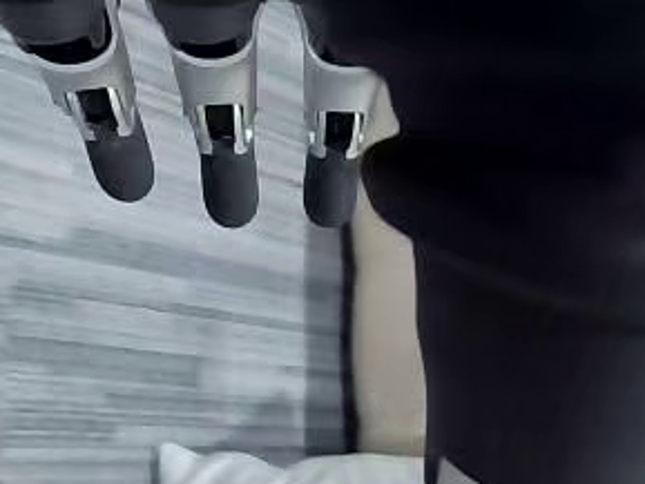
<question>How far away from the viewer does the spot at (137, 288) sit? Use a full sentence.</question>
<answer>The camera is separated from the spot at (137, 288) by 641 millimeters.</answer>
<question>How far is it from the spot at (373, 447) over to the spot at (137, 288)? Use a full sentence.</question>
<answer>The straight-line distance between the spot at (373, 447) and the spot at (137, 288) is 318 millimeters.</answer>
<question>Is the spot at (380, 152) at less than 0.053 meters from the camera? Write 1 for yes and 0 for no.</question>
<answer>0</answer>
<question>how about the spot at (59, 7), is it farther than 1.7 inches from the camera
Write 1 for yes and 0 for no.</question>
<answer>1</answer>
